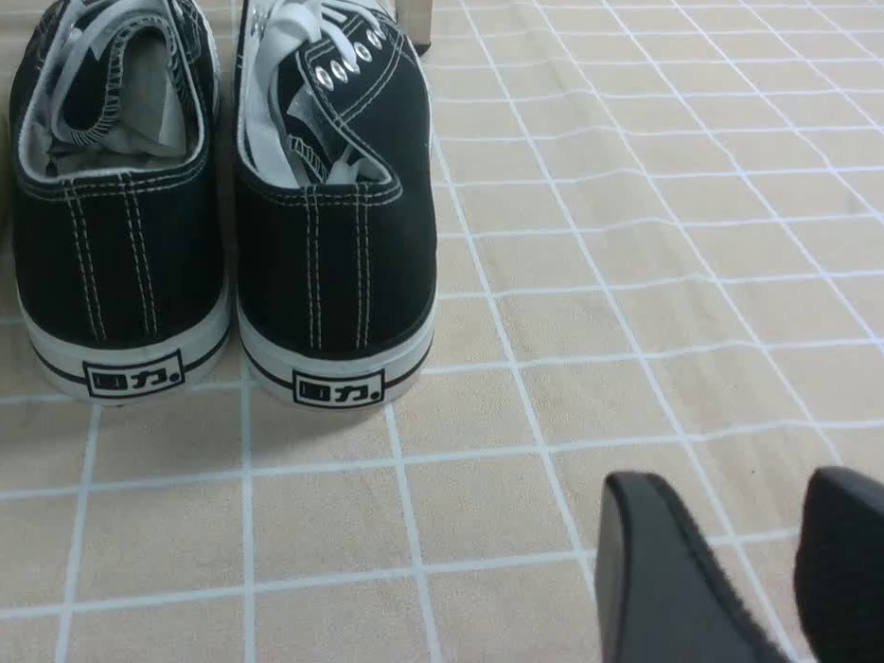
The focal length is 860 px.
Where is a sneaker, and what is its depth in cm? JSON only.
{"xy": [333, 192], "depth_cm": 24.2}
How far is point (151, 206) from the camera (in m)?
0.248
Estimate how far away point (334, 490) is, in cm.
26.4
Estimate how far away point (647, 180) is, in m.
0.402
